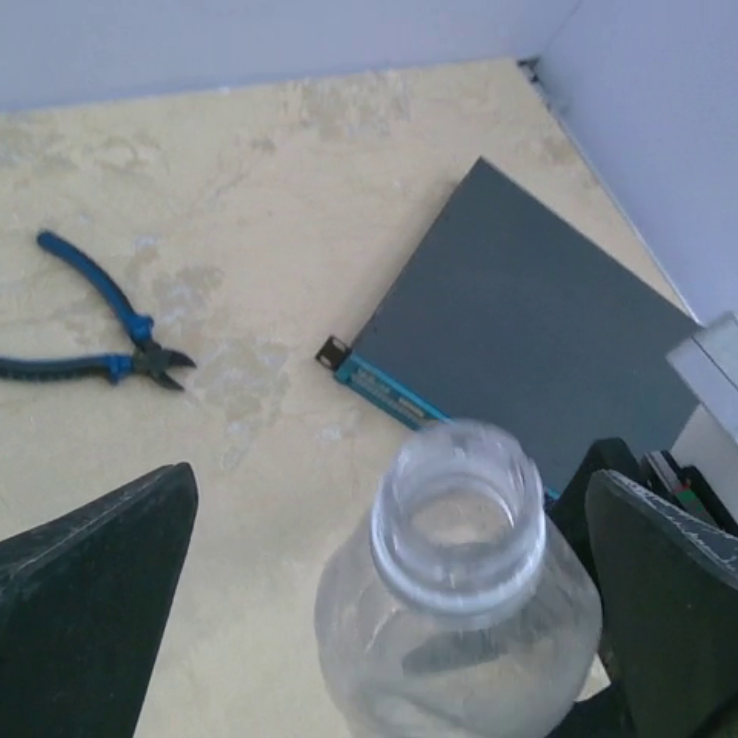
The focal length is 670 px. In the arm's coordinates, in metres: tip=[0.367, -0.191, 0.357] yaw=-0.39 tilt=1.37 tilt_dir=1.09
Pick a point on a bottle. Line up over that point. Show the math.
Bottle: at (455, 603)
Going straight down, the gripper lands at: (185, 647)
Error right in the image ≈ 0.003 m
Error up in the image ≈ -0.030 m, after correcting for the viewing angle (in raw pixels, the point is above the landing spot)
Image right, in the arm's axes = (cos(yaw), sin(yaw)) = (cos(-0.39), sin(-0.39)) = (0.925, -0.380)
Image up, in the arm's axes = (-sin(yaw), cos(yaw)) = (0.380, 0.925)
Move = error right × image right + error up × image up = 0.003 × (0.925, -0.380) + (-0.030) × (0.380, 0.925) = (-0.009, -0.029) m
Goal = tip + move = (0.367, -0.191) + (-0.009, -0.029) = (0.358, -0.220) m
Distance to move = √((-0.009)² + (-0.029)²) = 0.030 m
Lined up to begin with (within 0.02 m)? 0.030 ≥ 0.02, so no
